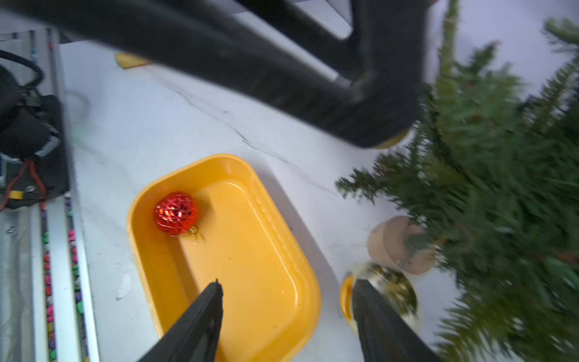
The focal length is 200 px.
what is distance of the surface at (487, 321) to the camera 10.6 cm.
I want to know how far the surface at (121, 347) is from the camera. 24.2 cm.
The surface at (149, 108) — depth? 39.4 cm.
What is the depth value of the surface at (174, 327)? 6.8 cm.
